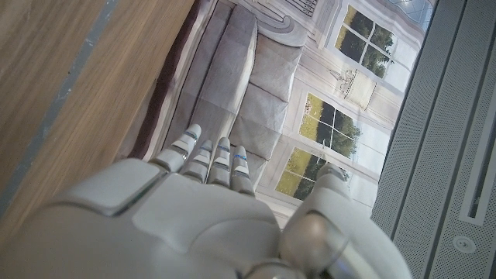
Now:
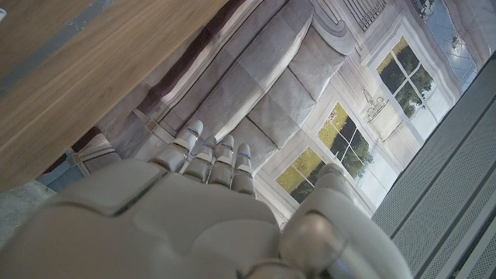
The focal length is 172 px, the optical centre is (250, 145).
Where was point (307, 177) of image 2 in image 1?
[303, 175]
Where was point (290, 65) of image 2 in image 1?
[251, 79]
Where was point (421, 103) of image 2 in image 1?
[388, 59]
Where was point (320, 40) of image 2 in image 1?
[272, 43]
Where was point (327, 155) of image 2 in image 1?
[315, 147]
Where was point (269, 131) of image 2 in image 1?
[253, 148]
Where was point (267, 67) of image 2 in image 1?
[230, 90]
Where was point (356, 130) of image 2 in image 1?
[335, 111]
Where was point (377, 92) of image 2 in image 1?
[343, 67]
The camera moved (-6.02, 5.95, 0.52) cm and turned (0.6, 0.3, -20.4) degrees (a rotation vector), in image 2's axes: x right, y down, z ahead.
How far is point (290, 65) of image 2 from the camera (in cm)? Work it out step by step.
In image 1: (251, 79)
Lens distortion: small, but non-square pixels can throw off triangulation
Depth by eye ≈ 54.5 cm
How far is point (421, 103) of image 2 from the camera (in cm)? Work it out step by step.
In image 1: (388, 59)
Lens distortion: small, but non-square pixels can throw off triangulation
Depth by eye ≈ 70.4 cm
